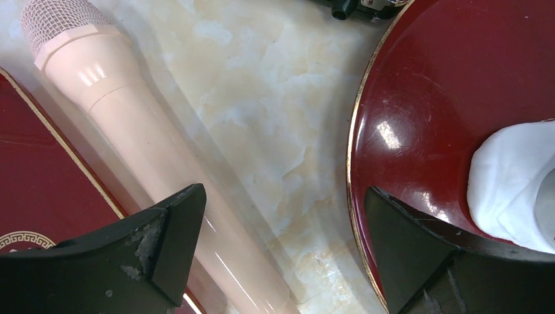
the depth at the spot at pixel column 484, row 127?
18.9 cm

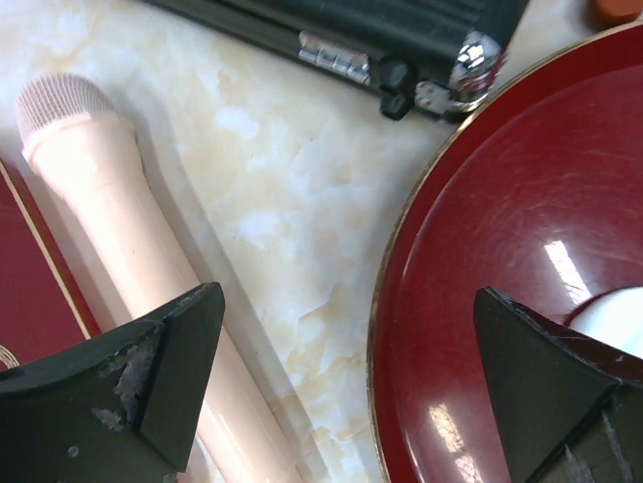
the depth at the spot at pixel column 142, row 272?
20.2 cm

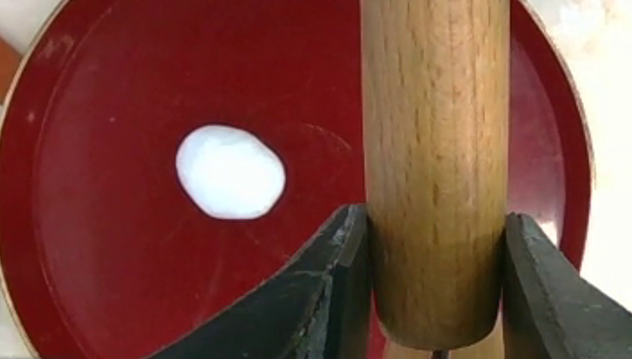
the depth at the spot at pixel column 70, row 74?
42.9 cm

